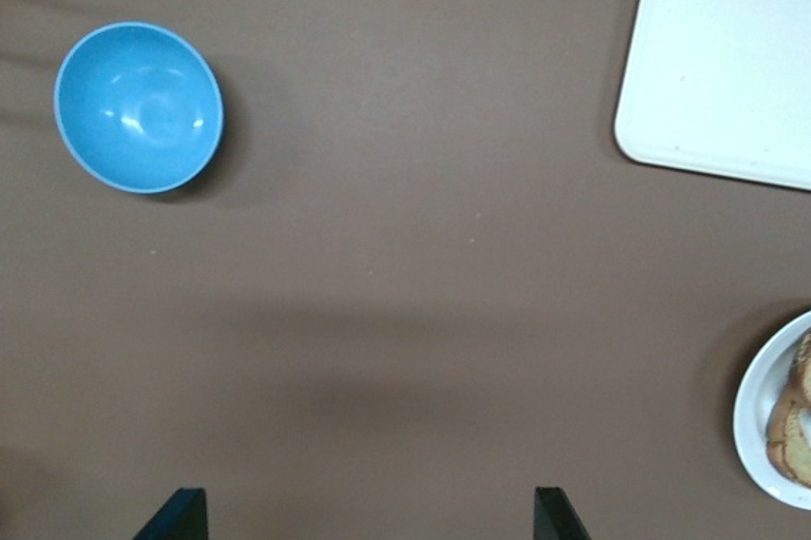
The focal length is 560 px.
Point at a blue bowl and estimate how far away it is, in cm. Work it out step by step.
Pixel: (139, 111)
Edges: (81, 164), (196, 50)
Apparent size = √((196 − 81)² + (164 − 50)²) = 162 px
Actual size ≈ 13.6 cm
Distance = focal length × actual size ÷ apparent size = 560 × 13.6 ÷ 162 = 47.0 cm
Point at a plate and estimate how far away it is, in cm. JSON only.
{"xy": [767, 373], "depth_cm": 55.3}
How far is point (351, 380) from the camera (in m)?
0.551
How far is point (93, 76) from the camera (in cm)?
46.1
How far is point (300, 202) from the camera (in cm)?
51.9
